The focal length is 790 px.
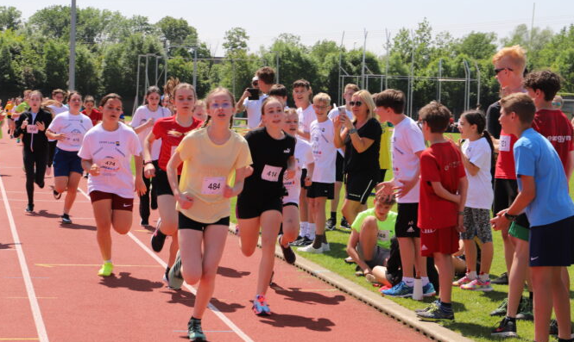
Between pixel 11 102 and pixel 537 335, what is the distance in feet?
138

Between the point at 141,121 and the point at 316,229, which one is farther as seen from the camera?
the point at 141,121

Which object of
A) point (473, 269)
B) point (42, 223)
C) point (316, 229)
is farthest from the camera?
point (42, 223)

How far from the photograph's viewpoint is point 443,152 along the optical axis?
726cm

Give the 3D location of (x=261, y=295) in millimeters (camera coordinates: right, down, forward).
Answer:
(-241, 1203, 7598)

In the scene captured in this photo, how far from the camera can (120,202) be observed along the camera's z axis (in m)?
9.25

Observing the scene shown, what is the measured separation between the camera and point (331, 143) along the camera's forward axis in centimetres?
1153

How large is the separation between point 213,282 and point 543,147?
2811 millimetres

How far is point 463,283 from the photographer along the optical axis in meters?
8.82

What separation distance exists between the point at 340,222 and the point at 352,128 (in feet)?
14.2

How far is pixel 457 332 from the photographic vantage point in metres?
6.88

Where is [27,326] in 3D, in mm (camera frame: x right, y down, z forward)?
(-2219, 1327, 6729)

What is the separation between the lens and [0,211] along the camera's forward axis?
14.6 meters

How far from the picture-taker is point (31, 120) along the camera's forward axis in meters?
15.2

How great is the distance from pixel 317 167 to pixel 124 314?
4.70 m

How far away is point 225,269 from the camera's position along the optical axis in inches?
392

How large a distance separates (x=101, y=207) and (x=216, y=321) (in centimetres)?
260

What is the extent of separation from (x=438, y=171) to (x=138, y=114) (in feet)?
25.2

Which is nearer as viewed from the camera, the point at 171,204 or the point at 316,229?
the point at 171,204

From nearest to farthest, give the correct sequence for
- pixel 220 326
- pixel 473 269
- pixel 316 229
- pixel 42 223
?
pixel 220 326 < pixel 473 269 < pixel 316 229 < pixel 42 223

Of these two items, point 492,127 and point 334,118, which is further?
point 334,118

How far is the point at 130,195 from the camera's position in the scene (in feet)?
30.4

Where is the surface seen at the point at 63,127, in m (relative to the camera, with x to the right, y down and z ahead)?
(-3.96, -0.78, 13.95)
